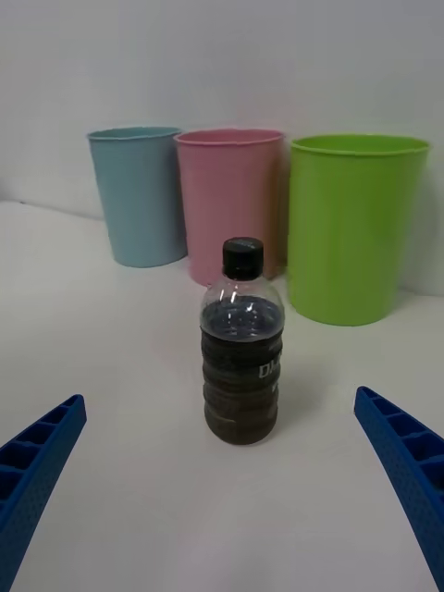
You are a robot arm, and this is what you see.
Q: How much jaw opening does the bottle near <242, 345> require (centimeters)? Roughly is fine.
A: 6
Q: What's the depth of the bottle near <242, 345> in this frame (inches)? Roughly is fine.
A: 11
